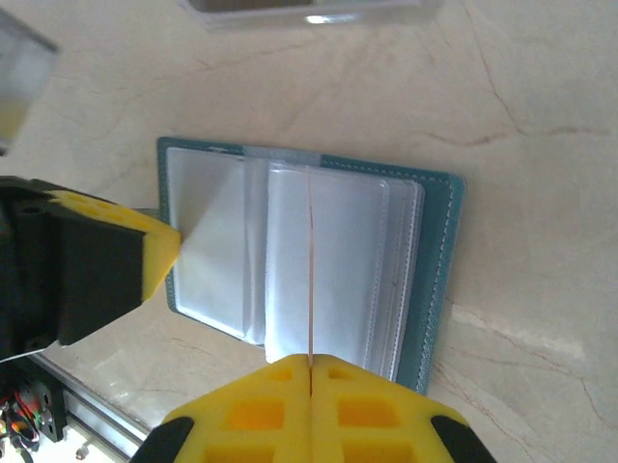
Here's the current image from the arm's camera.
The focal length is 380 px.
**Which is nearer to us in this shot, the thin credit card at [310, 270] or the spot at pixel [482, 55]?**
The spot at pixel [482, 55]

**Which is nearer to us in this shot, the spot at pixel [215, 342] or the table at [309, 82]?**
The table at [309, 82]

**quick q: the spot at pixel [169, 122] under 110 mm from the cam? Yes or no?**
No

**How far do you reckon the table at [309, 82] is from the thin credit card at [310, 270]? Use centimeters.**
Roughly 7.9 cm

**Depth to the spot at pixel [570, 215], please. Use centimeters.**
Roughly 12.0 cm

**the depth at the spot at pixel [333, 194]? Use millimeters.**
Roughly 153 mm

